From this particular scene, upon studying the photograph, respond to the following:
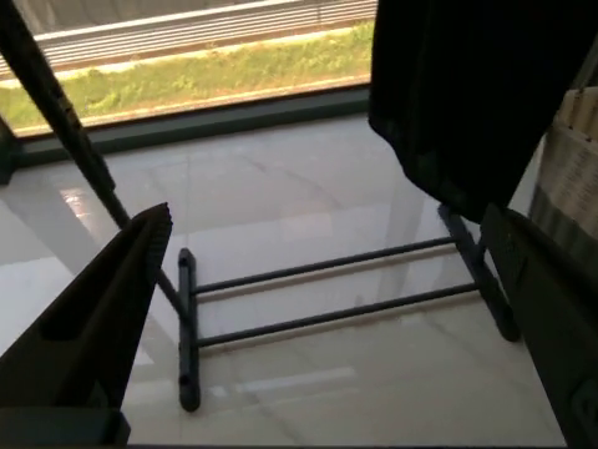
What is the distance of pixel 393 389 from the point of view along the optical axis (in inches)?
27.20

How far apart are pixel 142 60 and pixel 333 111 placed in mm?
2179

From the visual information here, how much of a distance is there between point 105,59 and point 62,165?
79.22 inches

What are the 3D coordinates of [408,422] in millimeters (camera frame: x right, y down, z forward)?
(176, 320, 662)

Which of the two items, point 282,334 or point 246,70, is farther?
point 246,70

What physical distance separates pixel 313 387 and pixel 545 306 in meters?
0.586

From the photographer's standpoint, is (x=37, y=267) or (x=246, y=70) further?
(x=246, y=70)

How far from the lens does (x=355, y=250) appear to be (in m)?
0.862

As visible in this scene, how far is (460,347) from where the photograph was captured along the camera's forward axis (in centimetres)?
73.3

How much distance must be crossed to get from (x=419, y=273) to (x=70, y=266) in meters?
0.736

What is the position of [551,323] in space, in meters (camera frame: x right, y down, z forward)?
(0.101, 0.040, 0.165)

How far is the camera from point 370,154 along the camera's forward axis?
1013mm

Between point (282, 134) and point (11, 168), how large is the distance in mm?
716

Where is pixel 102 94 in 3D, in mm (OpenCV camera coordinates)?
(-1327, -883, 2734)

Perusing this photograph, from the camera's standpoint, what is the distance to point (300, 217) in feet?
2.979

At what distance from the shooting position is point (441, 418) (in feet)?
2.201

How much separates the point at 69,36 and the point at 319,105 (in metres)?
2.311

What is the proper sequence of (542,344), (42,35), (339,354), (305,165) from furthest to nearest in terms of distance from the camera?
1. (42,35)
2. (305,165)
3. (339,354)
4. (542,344)

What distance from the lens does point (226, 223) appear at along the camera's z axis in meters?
0.908

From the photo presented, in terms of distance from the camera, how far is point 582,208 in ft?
1.976

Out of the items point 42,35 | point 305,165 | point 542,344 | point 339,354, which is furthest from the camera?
point 42,35

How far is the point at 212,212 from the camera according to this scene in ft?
3.046

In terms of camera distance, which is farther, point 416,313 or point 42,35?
point 42,35
